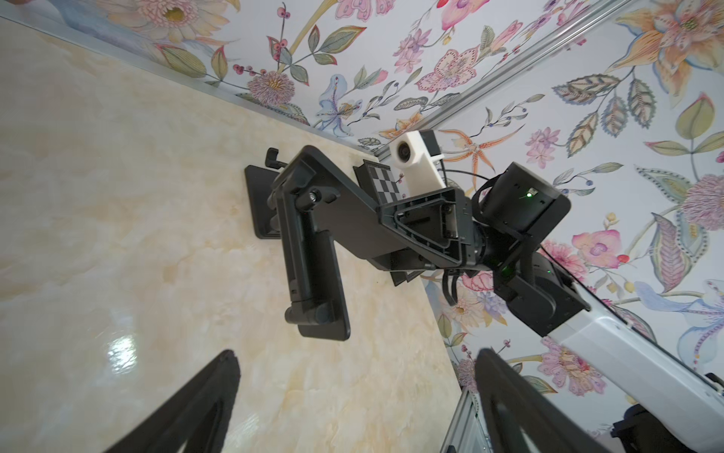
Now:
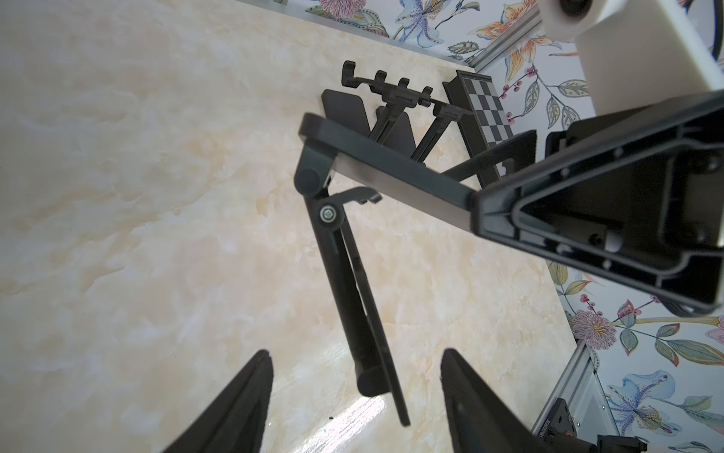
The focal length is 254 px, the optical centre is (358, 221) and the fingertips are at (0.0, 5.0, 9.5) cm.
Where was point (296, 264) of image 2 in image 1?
[203, 335]
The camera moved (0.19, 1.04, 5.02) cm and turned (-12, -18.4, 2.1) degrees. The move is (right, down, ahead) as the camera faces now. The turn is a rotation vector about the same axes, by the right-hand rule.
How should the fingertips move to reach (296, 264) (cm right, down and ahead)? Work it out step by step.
Match in image 1: (203, 335)
Lens distortion: small, but non-square pixels can throw off triangulation
Depth: about 28.6 cm
Right of the camera: about -6.9 cm
Down from the camera: about 4.6 cm
From the fingertips = (right, down, depth) - fingertips = (-6.9, 4.6, 28.6) - (0.0, 5.0, 9.5) = (-6.9, -0.4, 19.1) cm
If I closed now, would that point be between the fingertips? no
